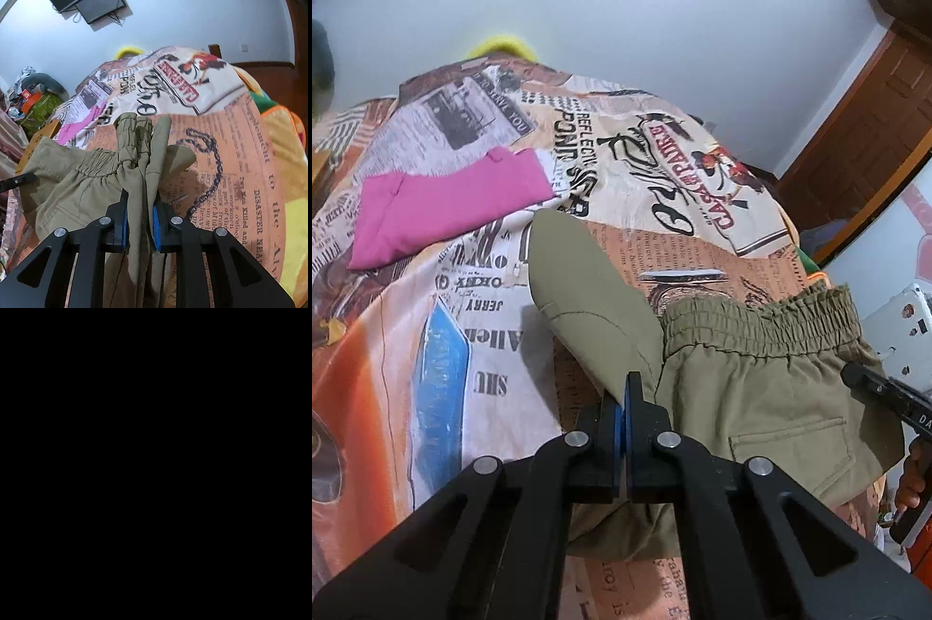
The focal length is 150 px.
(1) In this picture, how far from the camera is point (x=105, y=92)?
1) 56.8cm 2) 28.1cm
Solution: 1
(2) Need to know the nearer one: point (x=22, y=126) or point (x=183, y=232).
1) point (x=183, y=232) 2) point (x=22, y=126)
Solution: 1
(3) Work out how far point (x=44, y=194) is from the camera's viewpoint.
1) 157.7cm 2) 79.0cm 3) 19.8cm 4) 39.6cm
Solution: 3
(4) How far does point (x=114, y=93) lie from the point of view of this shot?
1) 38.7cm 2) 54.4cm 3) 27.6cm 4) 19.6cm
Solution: 2
